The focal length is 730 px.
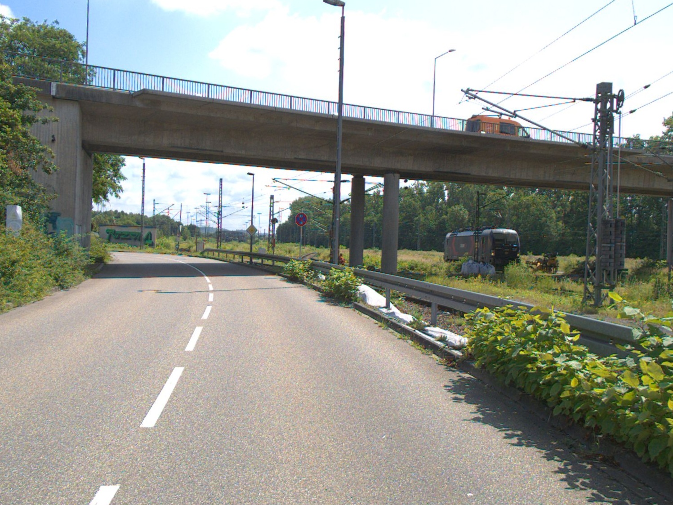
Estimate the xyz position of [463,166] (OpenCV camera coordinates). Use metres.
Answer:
(8.30, -5.35, 47.87)

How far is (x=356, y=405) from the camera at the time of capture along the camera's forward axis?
6848 millimetres

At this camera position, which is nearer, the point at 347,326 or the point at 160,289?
the point at 347,326

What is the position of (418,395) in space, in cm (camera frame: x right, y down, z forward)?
(83, 138, 736)

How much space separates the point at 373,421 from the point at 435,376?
2289mm

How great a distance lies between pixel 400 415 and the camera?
6547 mm

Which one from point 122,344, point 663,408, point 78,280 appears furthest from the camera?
point 78,280

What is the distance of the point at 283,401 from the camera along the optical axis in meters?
7.09

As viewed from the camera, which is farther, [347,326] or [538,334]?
[347,326]

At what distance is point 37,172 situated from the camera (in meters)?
27.0

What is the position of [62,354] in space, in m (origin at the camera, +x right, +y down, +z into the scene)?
(-3.75, 1.33, 9.83)

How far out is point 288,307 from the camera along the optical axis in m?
17.3

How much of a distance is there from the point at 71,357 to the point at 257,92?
28.4 m

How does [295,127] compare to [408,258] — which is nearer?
[295,127]

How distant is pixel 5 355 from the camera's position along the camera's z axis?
9770mm

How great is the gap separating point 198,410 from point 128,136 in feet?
103

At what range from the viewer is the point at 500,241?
6584cm

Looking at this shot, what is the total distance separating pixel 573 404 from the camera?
5843 millimetres

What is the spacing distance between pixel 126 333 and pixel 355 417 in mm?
6830

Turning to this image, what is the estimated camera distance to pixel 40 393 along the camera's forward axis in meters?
7.23

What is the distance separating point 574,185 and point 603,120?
38651 mm

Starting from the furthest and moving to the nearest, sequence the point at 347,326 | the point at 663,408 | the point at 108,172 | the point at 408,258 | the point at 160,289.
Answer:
the point at 408,258 → the point at 108,172 → the point at 160,289 → the point at 347,326 → the point at 663,408

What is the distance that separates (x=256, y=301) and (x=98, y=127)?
64.2 feet
